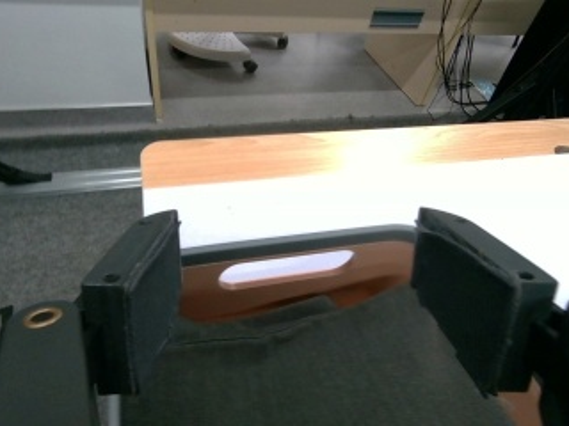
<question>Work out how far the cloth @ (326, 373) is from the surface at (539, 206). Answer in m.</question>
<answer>0.308</answer>
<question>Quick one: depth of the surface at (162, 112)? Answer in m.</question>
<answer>1.397</answer>
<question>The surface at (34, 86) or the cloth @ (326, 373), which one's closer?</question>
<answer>cloth @ (326, 373)</answer>
